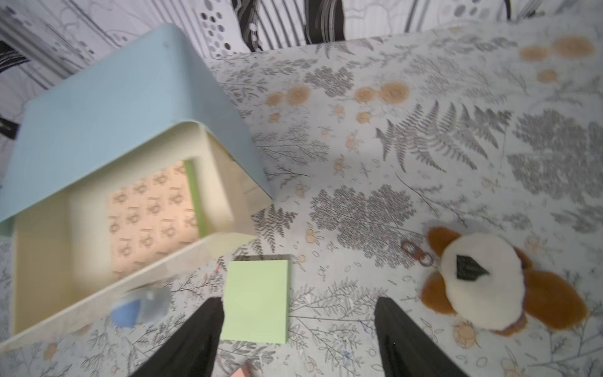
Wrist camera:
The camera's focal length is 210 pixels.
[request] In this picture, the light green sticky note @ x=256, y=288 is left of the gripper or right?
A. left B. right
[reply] A.
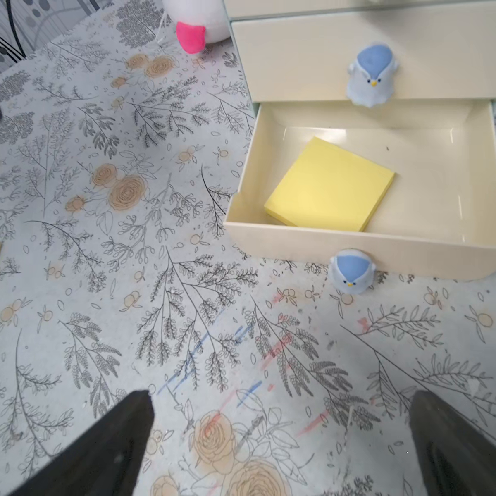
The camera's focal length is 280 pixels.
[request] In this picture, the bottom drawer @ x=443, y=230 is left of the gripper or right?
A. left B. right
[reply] B.
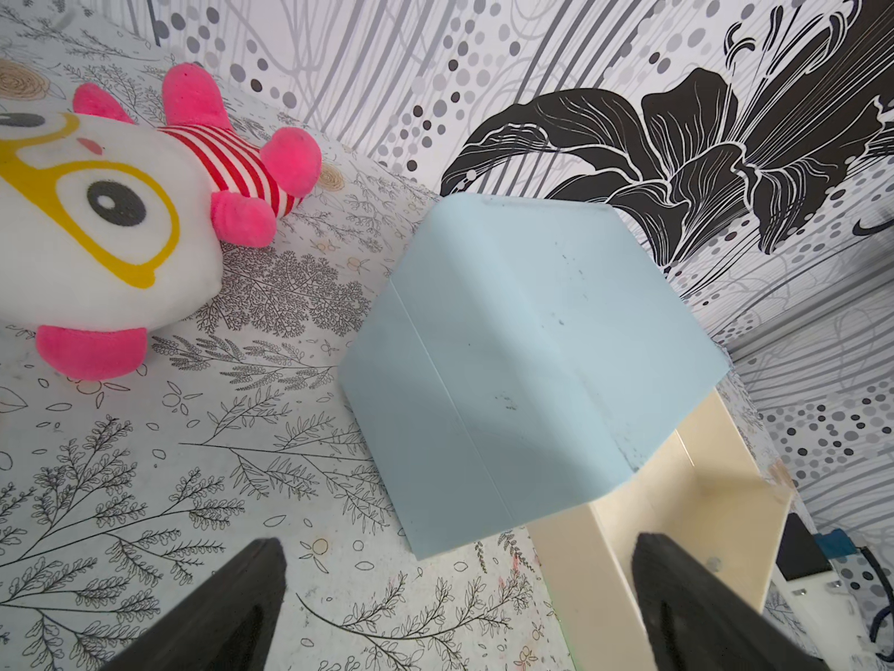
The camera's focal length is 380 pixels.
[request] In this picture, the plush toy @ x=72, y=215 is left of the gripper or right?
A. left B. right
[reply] A.
